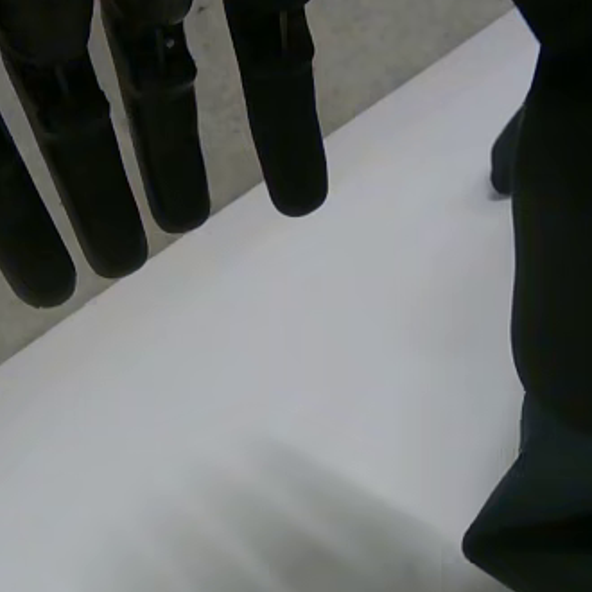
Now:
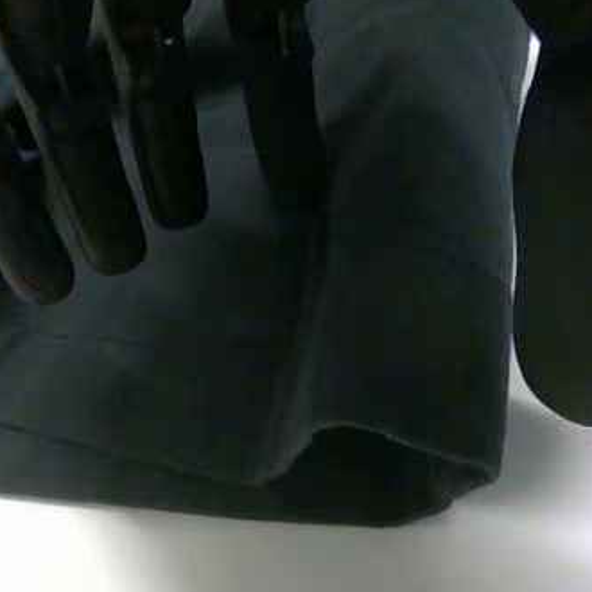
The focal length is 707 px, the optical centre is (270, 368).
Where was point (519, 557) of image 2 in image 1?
out of view
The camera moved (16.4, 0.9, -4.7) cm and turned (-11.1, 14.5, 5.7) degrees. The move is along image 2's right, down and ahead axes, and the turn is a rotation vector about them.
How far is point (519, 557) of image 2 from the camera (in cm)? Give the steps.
Same point in image 1: out of view, so can't triangulate
Depth ≈ 23.9 cm
